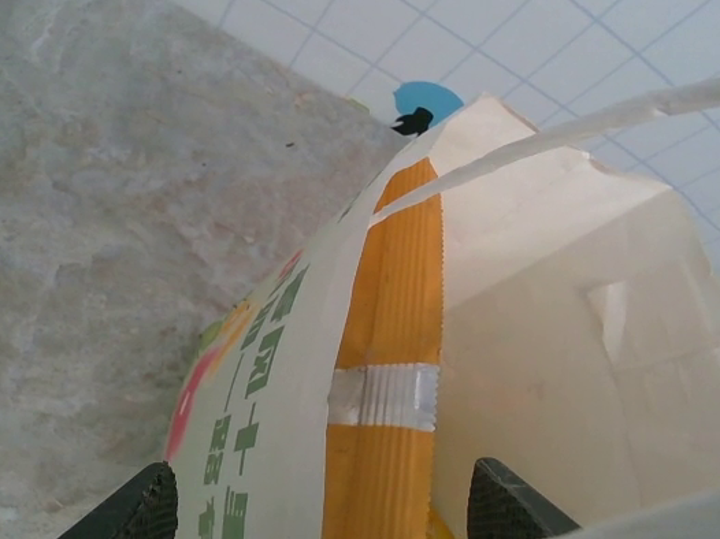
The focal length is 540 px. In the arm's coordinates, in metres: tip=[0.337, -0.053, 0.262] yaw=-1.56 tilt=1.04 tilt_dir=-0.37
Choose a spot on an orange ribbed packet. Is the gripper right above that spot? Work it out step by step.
Orange ribbed packet: at (389, 315)
Spot straight below the gripper: (302, 492)
Gap right in the image ≈ 0.024 m
Gap up in the image ≈ 0.043 m
Image right, in the arm's axes = (cos(yaw), sin(yaw)) = (cos(-1.56), sin(-1.56)) = (0.011, -1.000)
Image up, in the arm's axes = (-sin(yaw), cos(yaw)) = (1.000, 0.011)
Move = gap right · image right + gap up · image up = 0.024 · (0.011, -1.000) + 0.043 · (1.000, 0.011) = (0.043, -0.024) m
Goal = tip + move = (0.337, -0.053) + (0.043, -0.024) = (0.380, -0.077) m
Distance to move = √(0.043² + (-0.024)²) = 0.049 m
Lined up (within 0.02 m)? 0.049 ≥ 0.02, so no
